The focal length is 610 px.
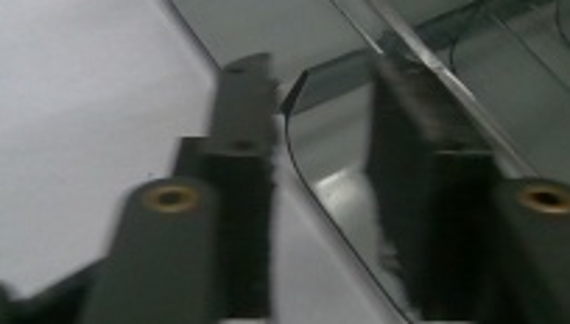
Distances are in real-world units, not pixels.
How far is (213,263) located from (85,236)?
0.063 metres

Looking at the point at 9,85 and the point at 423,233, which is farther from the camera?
the point at 9,85

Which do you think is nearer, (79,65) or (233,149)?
(233,149)

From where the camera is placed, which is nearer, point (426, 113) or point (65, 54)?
point (426, 113)

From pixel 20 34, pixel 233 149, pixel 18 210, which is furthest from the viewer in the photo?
pixel 20 34

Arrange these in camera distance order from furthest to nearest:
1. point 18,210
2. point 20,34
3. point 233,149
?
1. point 20,34
2. point 18,210
3. point 233,149

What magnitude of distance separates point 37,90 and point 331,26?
6.8 centimetres

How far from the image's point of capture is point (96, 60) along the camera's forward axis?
13.9cm

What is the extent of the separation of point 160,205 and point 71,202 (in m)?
0.056

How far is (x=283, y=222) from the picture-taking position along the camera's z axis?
134mm

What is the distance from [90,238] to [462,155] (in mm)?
76

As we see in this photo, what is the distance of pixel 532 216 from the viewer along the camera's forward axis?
0.069 m

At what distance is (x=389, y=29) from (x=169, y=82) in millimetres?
66

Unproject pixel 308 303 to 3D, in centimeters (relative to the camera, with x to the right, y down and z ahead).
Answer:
(0.5, 2.8, 12.7)

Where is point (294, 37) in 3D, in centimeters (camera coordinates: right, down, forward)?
(0.2, -2.5, 12.2)

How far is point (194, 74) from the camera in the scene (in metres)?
0.147

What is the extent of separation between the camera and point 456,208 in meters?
0.075

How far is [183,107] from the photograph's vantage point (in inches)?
5.53

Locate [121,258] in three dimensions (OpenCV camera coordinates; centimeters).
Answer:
(-1.7, 1.0, 6.3)

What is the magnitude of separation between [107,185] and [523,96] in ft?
0.405

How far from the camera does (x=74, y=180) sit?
0.123 metres

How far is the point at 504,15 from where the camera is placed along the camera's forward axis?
0.185 metres

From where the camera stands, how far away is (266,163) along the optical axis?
77 millimetres
